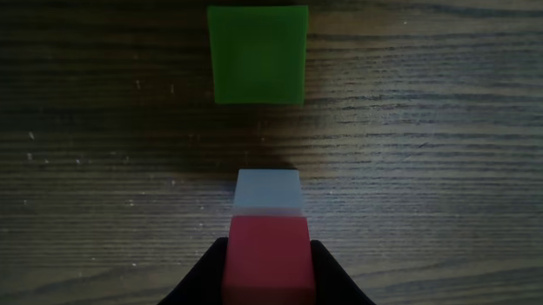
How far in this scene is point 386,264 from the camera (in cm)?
15.2

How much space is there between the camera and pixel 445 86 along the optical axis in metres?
0.108

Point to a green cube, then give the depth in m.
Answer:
(258, 55), 0.078 m

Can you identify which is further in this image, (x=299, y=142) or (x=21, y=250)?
(x=21, y=250)

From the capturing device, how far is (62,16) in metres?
0.095

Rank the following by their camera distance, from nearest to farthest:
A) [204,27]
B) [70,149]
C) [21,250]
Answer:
[204,27] → [70,149] → [21,250]

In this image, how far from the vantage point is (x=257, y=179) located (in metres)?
0.117

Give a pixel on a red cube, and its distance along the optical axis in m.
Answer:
(265,273), 0.077 m

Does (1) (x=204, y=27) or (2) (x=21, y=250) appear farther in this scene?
(2) (x=21, y=250)

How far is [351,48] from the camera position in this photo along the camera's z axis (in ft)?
0.333

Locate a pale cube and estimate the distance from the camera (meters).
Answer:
[269,190], 0.110 meters

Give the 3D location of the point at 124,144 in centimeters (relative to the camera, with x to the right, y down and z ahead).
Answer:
(-6.2, -0.3, 11.7)

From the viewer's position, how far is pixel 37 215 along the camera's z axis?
0.437 ft

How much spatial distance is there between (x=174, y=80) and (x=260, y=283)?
7.7 centimetres

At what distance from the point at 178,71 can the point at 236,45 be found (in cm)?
3.7

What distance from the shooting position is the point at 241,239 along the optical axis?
0.283 feet

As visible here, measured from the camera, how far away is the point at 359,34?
3.91 inches

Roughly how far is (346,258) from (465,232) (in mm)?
60

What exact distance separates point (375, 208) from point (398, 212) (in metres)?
0.011

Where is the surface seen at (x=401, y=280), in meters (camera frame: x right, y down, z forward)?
(0.072, 0.071, 0.157)
